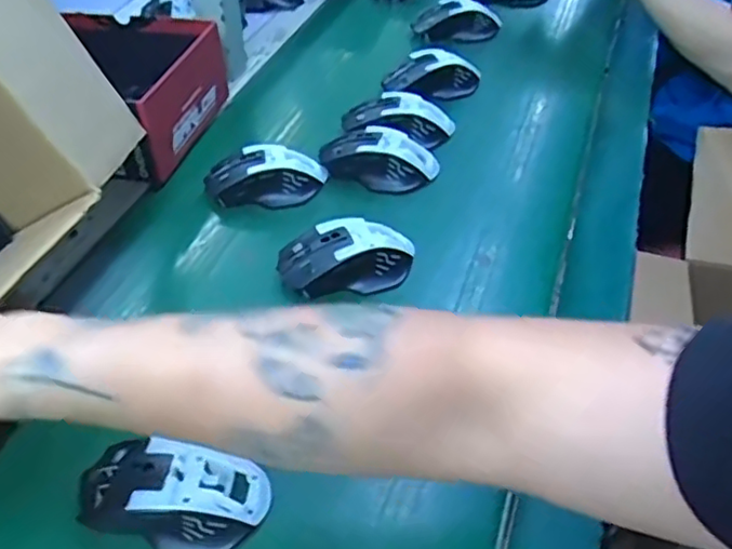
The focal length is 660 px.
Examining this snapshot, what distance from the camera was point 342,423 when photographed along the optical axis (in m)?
0.288

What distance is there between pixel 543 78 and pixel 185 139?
0.442m

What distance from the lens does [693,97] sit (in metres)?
0.900

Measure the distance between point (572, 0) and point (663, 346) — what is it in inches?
32.95

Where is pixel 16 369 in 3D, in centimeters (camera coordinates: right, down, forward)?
(-15.2, 4.1, 27.6)

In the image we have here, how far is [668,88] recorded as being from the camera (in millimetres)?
917

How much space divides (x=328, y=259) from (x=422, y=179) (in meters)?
0.165

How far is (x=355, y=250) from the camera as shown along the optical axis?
53.1 centimetres

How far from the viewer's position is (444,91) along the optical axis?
77.4 centimetres

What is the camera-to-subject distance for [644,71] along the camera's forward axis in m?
0.819

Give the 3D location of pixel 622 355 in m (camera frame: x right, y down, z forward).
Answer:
(0.097, 0.031, 0.259)

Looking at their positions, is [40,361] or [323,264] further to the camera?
[323,264]

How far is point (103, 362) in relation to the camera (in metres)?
0.281

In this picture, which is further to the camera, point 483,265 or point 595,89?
point 595,89

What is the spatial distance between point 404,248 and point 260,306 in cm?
18.2

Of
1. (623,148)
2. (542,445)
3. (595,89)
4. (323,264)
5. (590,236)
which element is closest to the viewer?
(542,445)

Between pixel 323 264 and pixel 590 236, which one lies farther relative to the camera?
pixel 590 236

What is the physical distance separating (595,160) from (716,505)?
0.509 m

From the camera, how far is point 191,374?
11.17 inches

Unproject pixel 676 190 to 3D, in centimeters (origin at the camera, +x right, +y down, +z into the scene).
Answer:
(46.4, -12.3, 104.9)

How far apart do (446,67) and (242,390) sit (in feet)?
1.872

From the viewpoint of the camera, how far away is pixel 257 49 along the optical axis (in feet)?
2.904

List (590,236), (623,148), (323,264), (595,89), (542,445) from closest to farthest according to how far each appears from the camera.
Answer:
1. (542,445)
2. (323,264)
3. (590,236)
4. (623,148)
5. (595,89)
